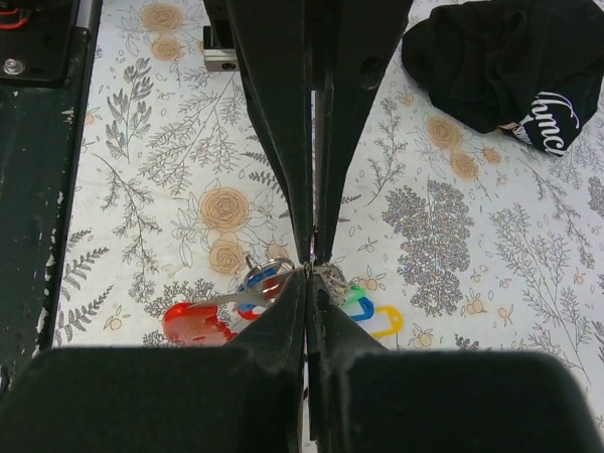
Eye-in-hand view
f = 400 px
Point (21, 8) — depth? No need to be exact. 0.34 m
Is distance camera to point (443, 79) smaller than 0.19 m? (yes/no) No
